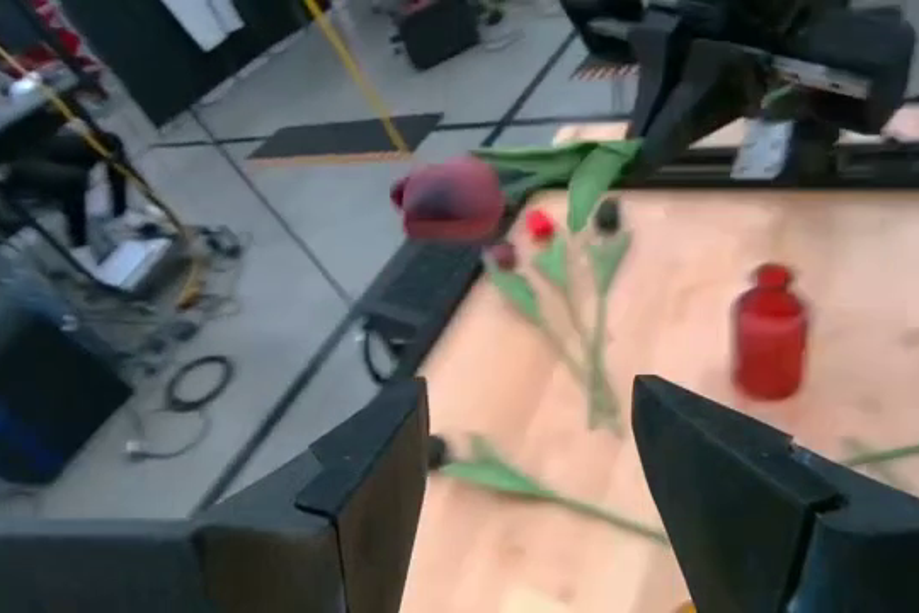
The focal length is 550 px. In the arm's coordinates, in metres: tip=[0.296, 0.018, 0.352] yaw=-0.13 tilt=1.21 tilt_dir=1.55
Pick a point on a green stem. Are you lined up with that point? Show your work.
Green stem: pixel (582, 508)
Going straight down, the gripper lands: below the image
Error right in the image ≈ -0.016 m
Error up in the image ≈ 0.172 m
Image right, in the arm's axes = (cos(yaw), sin(yaw)) = (cos(-0.13), sin(-0.13)) = (0.992, -0.130)
Image up, in the arm's axes = (-sin(yaw), cos(yaw)) = (0.130, 0.992)
Move = error right × image right + error up × image up = -0.016 × (0.992, -0.130) + 0.172 × (0.130, 0.992) = (0.006, 0.173) m
Goal = tip + move = (0.296, 0.018) + (0.006, 0.173) = (0.302, 0.191) m
Length of the move = √(0.006² + 0.173²) = 0.173 m
Lined up (within 0.02 m)? 0.173 ≥ 0.02, so no
